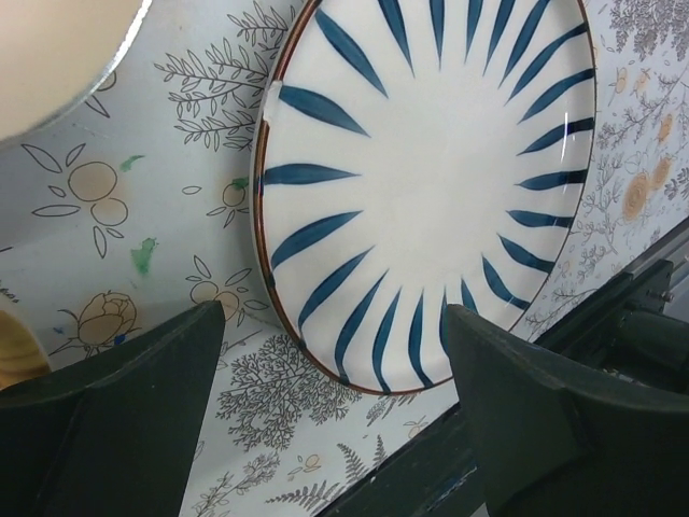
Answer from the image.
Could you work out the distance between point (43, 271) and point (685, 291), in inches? 23.4
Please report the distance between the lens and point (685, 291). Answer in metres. 0.471
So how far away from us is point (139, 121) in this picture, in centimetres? 12.4
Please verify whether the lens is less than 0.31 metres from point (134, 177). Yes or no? Yes
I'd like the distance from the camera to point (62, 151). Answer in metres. 0.115
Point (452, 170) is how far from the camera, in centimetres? 19.4
